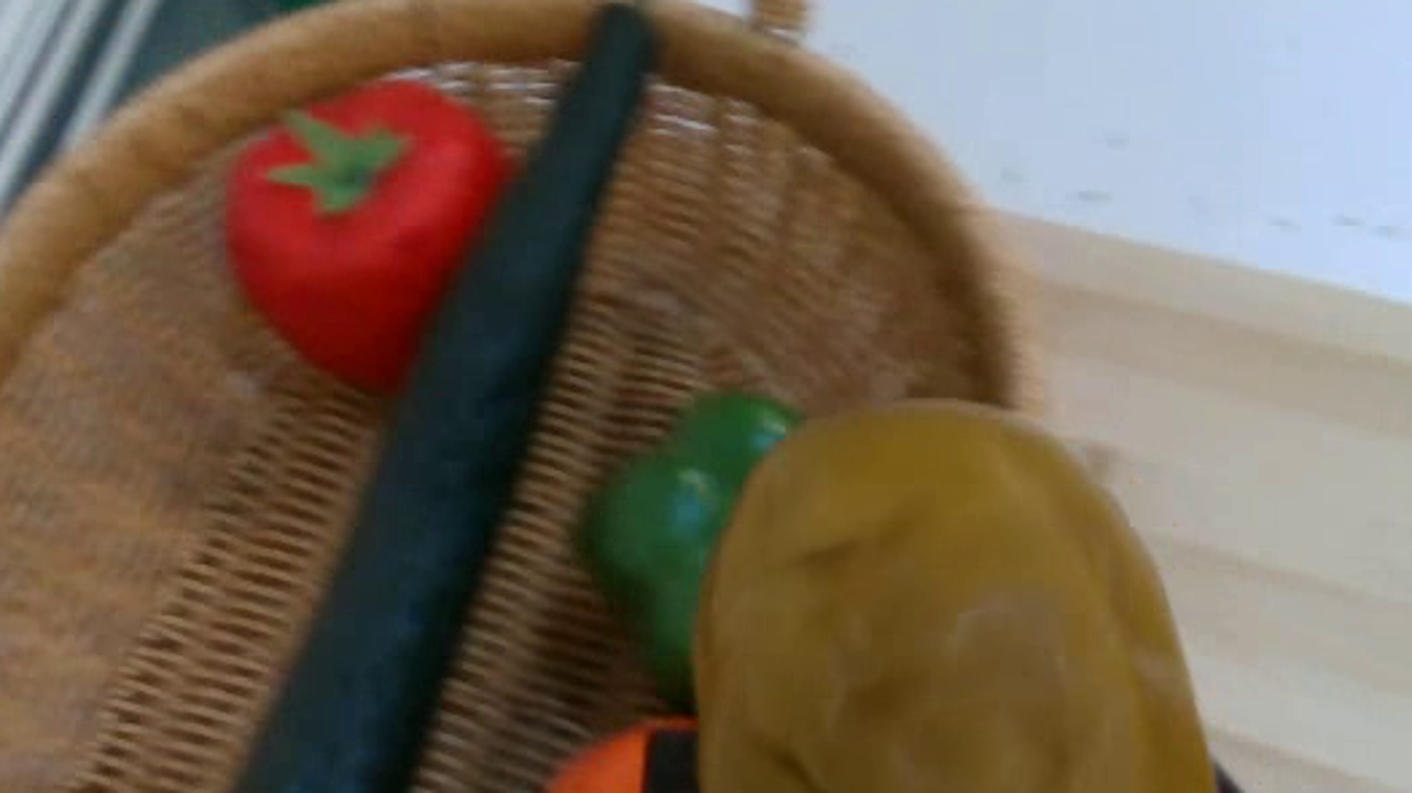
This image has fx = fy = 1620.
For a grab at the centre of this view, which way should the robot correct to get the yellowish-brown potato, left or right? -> right
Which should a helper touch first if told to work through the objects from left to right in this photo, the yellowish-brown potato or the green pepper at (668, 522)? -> the green pepper
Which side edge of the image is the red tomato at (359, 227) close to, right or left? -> left
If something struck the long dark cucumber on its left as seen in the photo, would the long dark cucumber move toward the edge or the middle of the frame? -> the middle
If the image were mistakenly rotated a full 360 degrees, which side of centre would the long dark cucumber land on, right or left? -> left
